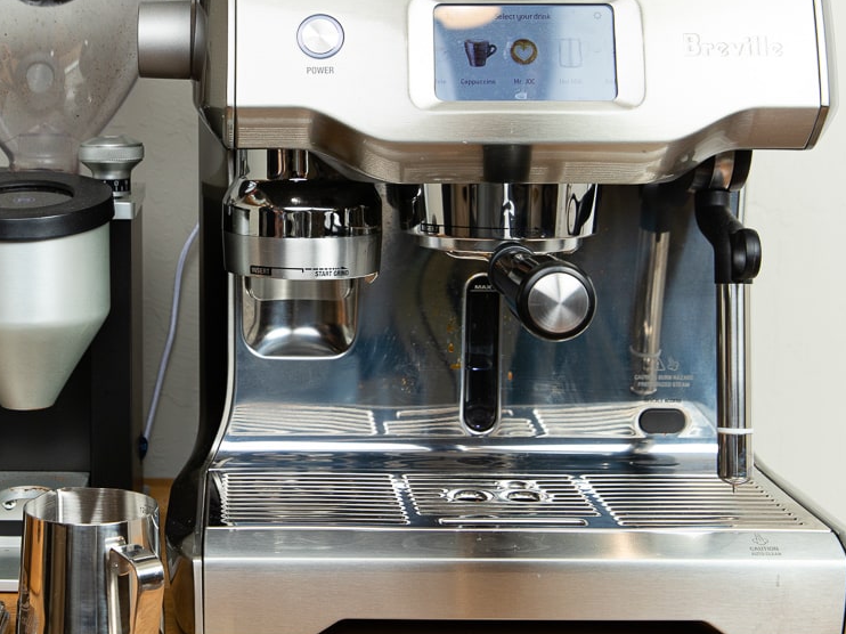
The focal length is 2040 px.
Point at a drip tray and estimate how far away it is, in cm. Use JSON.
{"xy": [503, 500], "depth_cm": 119.0}
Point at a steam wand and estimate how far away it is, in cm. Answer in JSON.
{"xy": [730, 307], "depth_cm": 111.1}
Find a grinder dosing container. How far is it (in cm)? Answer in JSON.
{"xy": [23, 277], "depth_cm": 115.1}
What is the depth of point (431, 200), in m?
1.144
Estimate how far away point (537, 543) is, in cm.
113.7
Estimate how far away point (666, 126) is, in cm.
106.3
